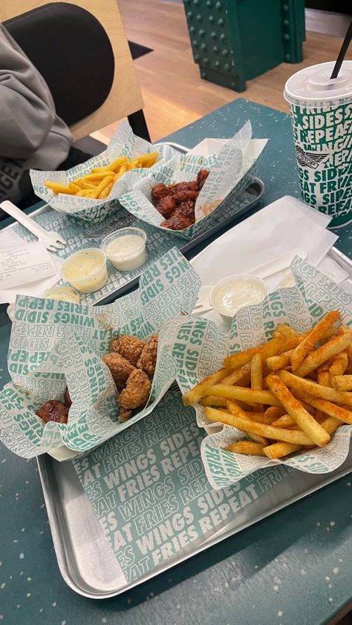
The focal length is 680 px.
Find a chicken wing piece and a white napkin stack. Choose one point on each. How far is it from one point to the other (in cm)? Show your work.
Chicken wing piece: pixel (134, 392), depth ~ 73.5 cm
White napkin stack: pixel (270, 243), depth ~ 91.9 cm
Difference across the image ~ 25.0 cm
Depth difference = 91.9 - 73.5 = 18.4 cm
Straight-line distance = sqrt(difference across the image**2 + depth difference**2) = sqrt(25.0**2 + 18.4**2) = 31.0 cm
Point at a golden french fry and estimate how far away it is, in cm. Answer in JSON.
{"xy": [258, 427], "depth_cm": 66.0}
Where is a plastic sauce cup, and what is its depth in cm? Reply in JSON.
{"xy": [237, 294], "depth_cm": 84.5}
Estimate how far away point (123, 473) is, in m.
0.724
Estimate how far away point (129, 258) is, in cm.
97.5
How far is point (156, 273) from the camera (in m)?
0.804
